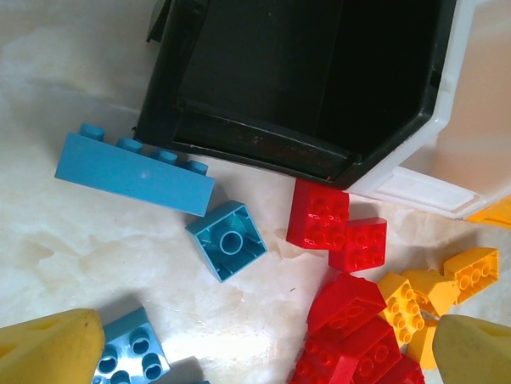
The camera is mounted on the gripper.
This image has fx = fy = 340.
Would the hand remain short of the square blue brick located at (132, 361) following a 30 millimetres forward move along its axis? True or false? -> True.
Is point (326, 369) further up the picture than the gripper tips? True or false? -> False.
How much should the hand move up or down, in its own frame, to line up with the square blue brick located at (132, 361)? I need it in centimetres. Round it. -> Move 7 centimetres down.
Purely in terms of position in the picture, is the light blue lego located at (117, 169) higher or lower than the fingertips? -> The light blue lego located at (117, 169) is higher in the picture.
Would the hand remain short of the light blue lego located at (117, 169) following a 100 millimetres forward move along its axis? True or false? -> False.
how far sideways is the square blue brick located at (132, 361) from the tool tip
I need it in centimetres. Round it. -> 7 centimetres to the left or so.
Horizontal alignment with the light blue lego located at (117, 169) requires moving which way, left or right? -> Left.
